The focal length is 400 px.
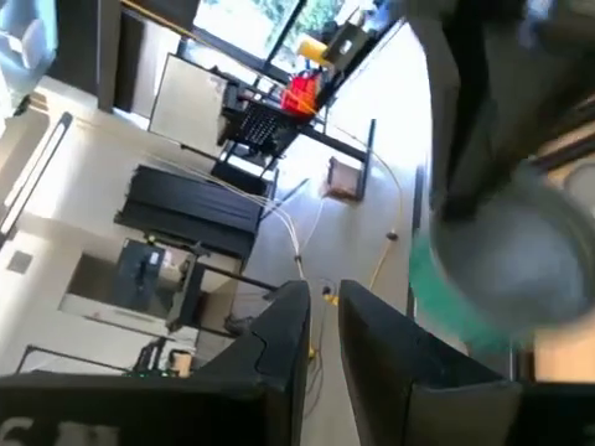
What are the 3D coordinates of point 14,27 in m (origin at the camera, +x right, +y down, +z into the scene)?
(-2.248, -1.549, 3.078)

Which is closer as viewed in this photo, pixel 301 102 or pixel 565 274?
pixel 565 274

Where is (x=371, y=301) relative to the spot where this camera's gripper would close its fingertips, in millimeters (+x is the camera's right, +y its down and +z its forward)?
(10, -3, -20)

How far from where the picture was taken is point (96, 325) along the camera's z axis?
4345 mm

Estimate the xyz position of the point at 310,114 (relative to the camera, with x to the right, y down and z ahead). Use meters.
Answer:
(0.072, -0.622, 2.311)

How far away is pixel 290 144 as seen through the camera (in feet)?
8.09

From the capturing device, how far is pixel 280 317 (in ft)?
0.26

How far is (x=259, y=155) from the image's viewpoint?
101.83 inches

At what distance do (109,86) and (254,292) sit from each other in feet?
8.23

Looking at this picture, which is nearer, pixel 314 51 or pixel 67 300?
pixel 314 51

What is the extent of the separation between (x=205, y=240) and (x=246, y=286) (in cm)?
88.9

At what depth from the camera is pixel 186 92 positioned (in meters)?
3.74

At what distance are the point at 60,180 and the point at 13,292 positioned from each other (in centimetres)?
128.9

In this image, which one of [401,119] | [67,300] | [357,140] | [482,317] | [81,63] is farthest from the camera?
[67,300]

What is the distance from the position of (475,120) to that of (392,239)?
8.050ft

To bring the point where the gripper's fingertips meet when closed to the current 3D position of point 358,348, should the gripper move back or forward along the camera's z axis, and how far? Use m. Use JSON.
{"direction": "back", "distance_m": 0.026}

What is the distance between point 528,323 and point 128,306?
3.50m

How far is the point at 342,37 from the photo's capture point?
194.8cm

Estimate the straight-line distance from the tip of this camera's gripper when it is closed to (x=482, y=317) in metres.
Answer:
0.07

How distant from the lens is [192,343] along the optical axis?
3727 mm

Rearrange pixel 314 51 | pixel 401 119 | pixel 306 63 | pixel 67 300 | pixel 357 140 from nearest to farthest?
pixel 314 51 → pixel 306 63 → pixel 401 119 → pixel 357 140 → pixel 67 300

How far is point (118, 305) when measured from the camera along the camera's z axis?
3.23 meters

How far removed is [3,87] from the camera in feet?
10.94

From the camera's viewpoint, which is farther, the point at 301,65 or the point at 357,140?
the point at 357,140

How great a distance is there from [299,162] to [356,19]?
2809mm

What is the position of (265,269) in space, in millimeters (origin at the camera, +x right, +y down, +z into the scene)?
(-363, 528, 4540)

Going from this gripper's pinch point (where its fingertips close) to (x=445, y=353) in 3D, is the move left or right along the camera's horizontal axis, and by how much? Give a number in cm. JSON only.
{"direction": "right", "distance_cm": 1.8}
